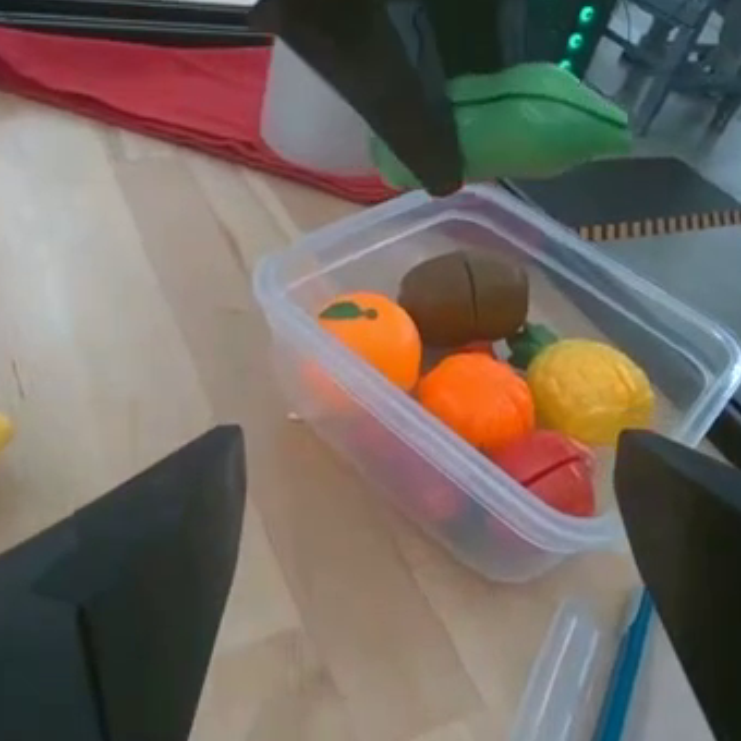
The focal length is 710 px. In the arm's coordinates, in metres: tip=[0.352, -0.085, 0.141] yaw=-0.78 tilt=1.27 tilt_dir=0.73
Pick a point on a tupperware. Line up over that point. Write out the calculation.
Tupperware: at (681, 367)
Where the gripper would land: below the image
Gap right in the image ≈ 0.171 m
Gap up in the image ≈ 0.188 m
Image right, in the arm's axes = (cos(yaw), sin(yaw)) = (cos(-0.78), sin(-0.78)) = (0.711, -0.703)
Image up, in the arm's axes = (-sin(yaw), cos(yaw)) = (0.703, 0.711)
Move = gap right * image right + gap up * image up = 0.171 * (0.711, -0.703) + 0.188 * (0.703, 0.711) = (0.254, 0.013) m
Target = tip + move = (0.352, -0.085) + (0.254, 0.013) = (0.606, -0.072) m
Length of the move = sqrt(0.254^2 + 0.013^2) = 0.254 m
Lined up already (within 0.02 m)? 0.254 >= 0.02, so no
